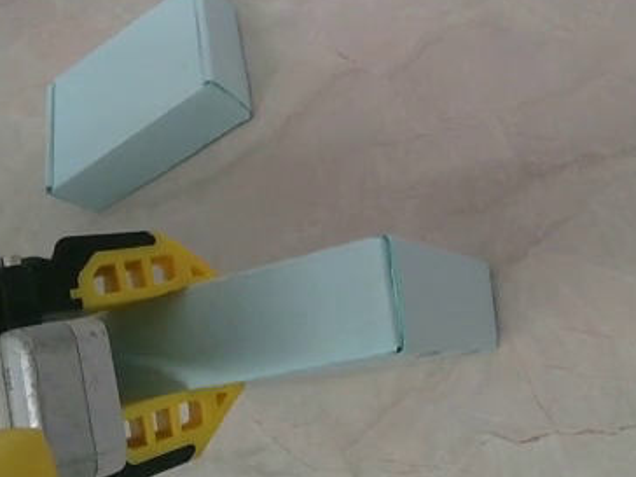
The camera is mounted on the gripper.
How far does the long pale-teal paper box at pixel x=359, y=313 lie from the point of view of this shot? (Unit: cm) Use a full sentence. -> The estimated depth of the long pale-teal paper box at pixel x=359, y=313 from the camera is 23.1 cm.
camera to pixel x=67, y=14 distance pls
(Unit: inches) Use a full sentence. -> The estimated depth of pixel x=67, y=14 from the camera is 25.7 in.
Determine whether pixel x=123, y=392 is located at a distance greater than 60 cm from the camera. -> nope
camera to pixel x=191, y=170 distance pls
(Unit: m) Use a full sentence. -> The camera is separated from pixel x=191, y=170 by 0.474 m.
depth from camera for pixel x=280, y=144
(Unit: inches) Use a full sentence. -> The depth of pixel x=280, y=144 is 17.1 in.
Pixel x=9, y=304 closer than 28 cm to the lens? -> yep
